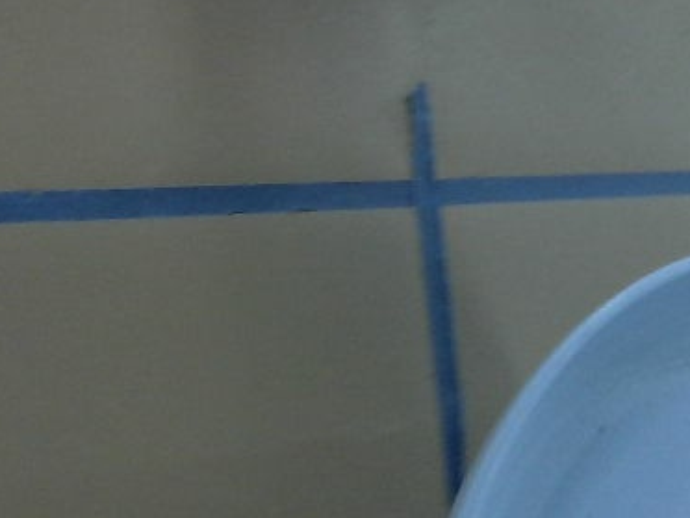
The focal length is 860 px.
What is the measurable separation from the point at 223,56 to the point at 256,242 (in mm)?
64

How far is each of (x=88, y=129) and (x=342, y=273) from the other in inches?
3.71

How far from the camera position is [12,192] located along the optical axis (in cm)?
26.1

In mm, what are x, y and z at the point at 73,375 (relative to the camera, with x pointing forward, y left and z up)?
(257, 81, -35)

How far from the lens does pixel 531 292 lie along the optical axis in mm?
319

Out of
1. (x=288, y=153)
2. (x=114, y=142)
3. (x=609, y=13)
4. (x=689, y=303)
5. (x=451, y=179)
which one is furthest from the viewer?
(x=609, y=13)

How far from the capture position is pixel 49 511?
0.811ft

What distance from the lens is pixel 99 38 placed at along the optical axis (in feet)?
0.917

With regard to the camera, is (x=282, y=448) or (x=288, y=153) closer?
(x=282, y=448)

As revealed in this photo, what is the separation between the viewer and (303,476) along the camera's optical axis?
0.276 m

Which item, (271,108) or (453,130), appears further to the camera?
(453,130)

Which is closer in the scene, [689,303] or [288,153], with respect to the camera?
[689,303]

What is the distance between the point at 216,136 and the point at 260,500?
11.9 cm

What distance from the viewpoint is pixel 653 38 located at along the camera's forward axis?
364mm

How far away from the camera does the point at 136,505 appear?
256mm

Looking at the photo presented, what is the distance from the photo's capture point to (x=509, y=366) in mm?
310

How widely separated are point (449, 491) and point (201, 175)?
0.444 feet

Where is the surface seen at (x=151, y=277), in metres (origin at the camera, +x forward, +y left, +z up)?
(0.270, 0.061, -0.006)

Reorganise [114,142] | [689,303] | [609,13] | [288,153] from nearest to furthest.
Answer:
[689,303] → [114,142] → [288,153] → [609,13]

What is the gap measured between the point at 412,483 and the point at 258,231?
99 mm

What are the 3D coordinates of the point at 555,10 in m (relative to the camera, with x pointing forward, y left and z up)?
(0.348, -0.084, 0.099)

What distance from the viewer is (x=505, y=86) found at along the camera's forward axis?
0.333 metres

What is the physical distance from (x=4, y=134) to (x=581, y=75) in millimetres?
217
